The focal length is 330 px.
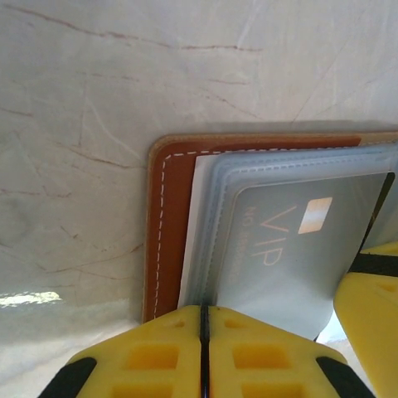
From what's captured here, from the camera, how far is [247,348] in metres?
0.07

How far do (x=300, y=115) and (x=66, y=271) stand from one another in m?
0.07

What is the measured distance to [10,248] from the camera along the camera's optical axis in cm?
6.6

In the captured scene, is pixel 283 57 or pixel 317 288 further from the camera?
pixel 317 288

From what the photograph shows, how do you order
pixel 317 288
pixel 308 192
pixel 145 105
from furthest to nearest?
pixel 317 288, pixel 308 192, pixel 145 105

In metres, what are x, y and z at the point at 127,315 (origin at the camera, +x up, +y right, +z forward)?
(-0.033, -0.020, 0.092)

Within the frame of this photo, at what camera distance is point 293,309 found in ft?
0.36

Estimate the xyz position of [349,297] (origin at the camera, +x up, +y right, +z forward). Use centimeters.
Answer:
(-3.2, 4.9, 10.5)

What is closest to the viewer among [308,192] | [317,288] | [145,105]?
[145,105]

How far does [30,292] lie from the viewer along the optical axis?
0.07 m

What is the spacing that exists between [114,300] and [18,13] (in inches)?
2.63

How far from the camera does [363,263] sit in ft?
0.37

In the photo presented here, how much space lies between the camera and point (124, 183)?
6.9cm

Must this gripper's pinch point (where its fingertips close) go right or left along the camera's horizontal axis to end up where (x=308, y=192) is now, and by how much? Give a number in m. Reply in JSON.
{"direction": "right", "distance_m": 0.027}

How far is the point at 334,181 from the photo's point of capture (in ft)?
0.28

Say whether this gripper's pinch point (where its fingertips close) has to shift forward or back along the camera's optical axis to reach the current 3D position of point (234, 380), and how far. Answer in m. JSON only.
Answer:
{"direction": "back", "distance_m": 0.037}

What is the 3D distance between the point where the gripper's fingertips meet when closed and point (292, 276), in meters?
0.03

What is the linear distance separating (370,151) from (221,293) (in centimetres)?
5.7

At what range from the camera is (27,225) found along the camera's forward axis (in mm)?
65

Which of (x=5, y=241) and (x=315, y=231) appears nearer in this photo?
(x=5, y=241)

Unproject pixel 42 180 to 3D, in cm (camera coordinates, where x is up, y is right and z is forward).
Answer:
(0.3, -2.9, 6.1)

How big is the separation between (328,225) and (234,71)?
0.178 ft

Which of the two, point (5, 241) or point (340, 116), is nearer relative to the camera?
point (5, 241)

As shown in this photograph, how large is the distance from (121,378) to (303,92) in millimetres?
71

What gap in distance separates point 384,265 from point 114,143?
9.8 cm

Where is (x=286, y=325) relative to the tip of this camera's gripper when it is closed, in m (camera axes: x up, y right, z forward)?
(-0.009, 0.029, 0.022)

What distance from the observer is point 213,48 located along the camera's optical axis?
61mm
